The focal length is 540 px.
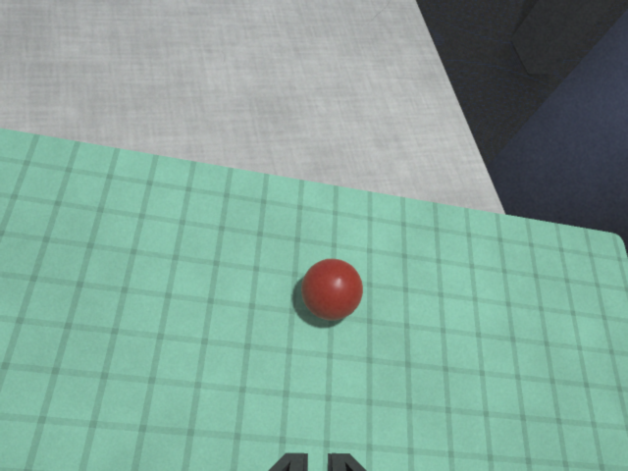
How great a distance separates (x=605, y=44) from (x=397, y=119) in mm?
439

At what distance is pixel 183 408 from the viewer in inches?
13.18

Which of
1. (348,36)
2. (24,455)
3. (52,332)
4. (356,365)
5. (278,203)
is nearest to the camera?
(24,455)

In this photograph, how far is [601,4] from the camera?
1.531 meters

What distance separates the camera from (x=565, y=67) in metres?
1.824

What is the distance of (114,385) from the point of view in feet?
1.089

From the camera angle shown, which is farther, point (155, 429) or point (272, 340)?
point (272, 340)

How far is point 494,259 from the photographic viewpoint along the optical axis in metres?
0.440

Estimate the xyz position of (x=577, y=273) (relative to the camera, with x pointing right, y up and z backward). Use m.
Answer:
(0.223, -0.032, -0.453)

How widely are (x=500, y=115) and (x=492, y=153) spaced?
16.3 centimetres

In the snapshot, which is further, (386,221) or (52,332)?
(386,221)

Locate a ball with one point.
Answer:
(332, 288)

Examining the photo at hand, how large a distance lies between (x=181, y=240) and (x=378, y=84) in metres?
0.244

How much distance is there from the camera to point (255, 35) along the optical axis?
49.6cm

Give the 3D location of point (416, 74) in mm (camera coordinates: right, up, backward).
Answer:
(100, 157, -521)

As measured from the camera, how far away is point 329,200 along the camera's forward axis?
0.430m

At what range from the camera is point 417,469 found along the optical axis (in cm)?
35.0

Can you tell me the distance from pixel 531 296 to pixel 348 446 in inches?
7.70
